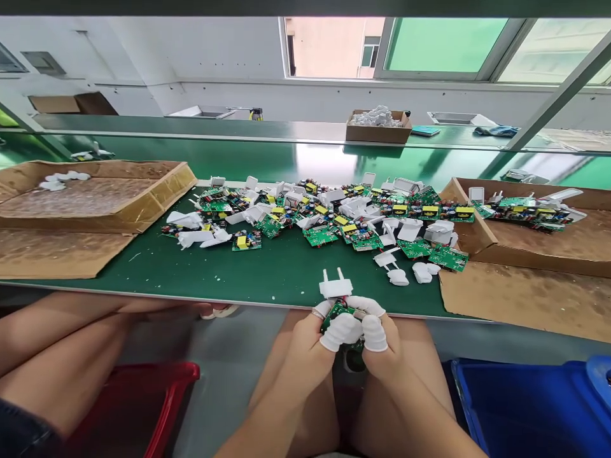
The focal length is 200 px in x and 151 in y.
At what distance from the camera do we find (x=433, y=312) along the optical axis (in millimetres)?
260

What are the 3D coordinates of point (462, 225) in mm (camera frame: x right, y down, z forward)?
(284, -8, 340)

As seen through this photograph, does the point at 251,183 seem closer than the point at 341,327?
No

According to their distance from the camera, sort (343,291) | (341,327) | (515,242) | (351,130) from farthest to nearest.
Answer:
1. (351,130)
2. (515,242)
3. (343,291)
4. (341,327)

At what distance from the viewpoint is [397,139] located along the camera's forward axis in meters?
0.779

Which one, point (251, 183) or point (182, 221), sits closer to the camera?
point (182, 221)

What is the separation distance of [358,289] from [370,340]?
118mm

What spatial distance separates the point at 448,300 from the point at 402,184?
11.15 inches

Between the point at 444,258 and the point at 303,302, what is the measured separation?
0.244 meters

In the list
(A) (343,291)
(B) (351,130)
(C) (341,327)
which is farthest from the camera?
(B) (351,130)

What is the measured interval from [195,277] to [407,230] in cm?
37.0

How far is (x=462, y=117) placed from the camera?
3.833ft

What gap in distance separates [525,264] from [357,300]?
317mm

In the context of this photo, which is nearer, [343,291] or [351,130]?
[343,291]

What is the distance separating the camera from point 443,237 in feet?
1.094

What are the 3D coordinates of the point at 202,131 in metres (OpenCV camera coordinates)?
(-0.765, -0.973, 1.557)

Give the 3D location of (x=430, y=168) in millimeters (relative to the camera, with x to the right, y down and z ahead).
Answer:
(1620, -1030, 2457)

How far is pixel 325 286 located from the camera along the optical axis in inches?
8.43

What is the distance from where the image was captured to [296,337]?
7.73 inches

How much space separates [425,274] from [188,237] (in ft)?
1.310

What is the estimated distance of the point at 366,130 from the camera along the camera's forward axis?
2.569ft

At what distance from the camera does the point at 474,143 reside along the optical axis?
32.67 inches

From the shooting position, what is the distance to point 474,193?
1.310 ft
